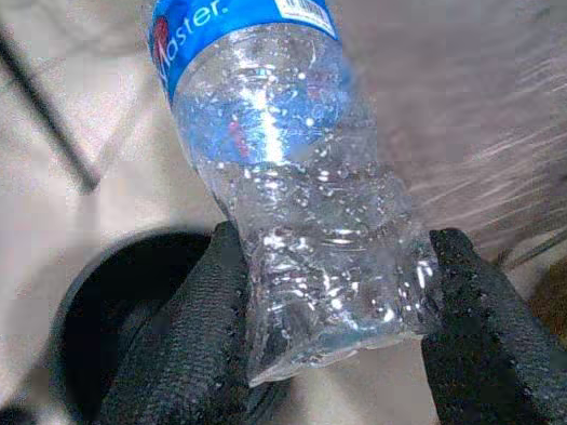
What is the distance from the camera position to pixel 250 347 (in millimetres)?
75

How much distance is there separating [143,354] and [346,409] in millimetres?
680

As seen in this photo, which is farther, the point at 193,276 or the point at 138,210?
the point at 138,210

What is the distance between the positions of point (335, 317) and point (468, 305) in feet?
0.076

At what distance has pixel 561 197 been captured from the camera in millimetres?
386

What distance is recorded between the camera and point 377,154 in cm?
10.1

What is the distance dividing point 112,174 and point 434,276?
764 mm

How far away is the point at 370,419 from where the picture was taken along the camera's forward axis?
670 mm

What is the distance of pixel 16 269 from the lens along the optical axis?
688 mm

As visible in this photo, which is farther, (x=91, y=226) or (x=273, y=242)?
(x=91, y=226)

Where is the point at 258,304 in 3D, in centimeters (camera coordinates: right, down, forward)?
(-0.4, 1.6, 7.6)

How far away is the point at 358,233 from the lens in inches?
3.31

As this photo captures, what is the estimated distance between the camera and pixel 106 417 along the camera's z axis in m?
0.058

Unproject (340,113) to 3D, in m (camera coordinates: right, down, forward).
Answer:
(0.013, -0.023, 0.100)

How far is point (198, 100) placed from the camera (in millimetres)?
100
